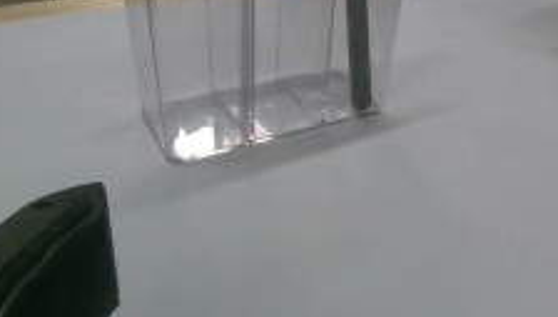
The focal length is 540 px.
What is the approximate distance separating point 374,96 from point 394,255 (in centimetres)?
10.8

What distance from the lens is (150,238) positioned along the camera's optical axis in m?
0.228

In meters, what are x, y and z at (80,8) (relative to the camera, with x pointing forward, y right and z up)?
(0.476, -0.169, 0.128)

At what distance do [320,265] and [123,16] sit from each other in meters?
0.272

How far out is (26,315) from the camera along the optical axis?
0.066m

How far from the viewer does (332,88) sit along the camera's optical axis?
11.09 inches

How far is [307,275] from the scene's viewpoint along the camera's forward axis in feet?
0.700

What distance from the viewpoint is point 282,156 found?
0.276 m

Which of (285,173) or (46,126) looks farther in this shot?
(46,126)

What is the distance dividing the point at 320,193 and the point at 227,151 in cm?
5.3

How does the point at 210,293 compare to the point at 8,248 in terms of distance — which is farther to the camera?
the point at 210,293

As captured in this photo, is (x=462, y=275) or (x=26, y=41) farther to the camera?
(x=26, y=41)

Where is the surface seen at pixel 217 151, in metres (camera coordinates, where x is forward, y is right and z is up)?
(0.271, -0.030, 0.004)

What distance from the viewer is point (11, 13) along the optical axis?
0.463 meters

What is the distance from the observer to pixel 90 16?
1.330 feet

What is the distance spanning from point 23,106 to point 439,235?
0.760ft

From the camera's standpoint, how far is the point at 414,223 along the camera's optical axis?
0.238 metres
